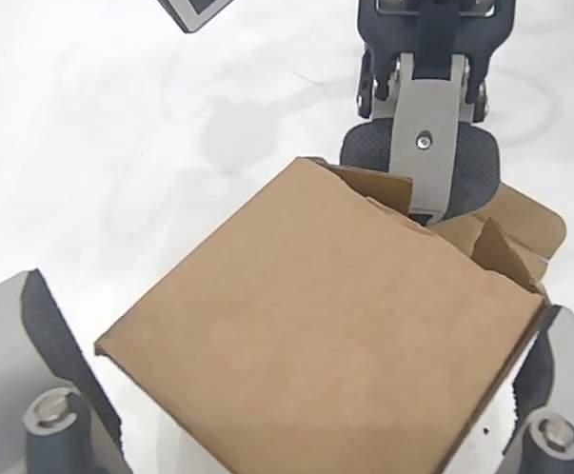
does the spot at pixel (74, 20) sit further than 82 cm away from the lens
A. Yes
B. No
B.
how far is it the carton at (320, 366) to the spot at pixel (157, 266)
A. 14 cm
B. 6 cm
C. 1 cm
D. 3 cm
A.
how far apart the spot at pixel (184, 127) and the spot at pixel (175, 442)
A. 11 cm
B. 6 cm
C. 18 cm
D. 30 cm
C.
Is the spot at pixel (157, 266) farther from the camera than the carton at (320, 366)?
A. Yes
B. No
A.
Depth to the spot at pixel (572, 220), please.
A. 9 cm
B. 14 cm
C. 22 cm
C.
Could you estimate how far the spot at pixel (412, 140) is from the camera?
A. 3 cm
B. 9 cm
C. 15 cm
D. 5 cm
C.
